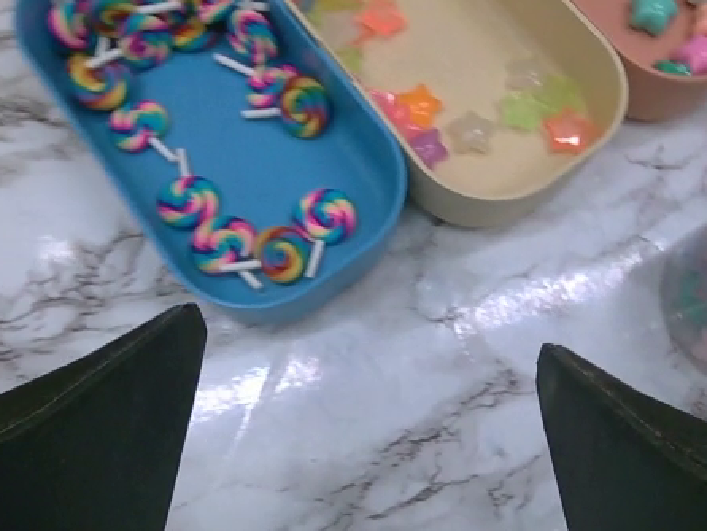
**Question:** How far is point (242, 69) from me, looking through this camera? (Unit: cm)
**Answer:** The estimated depth of point (242, 69) from the camera is 30.1 cm.

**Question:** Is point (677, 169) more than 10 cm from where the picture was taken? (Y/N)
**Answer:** Y

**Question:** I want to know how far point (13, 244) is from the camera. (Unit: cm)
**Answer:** Point (13, 244) lies at roughly 28.8 cm from the camera.

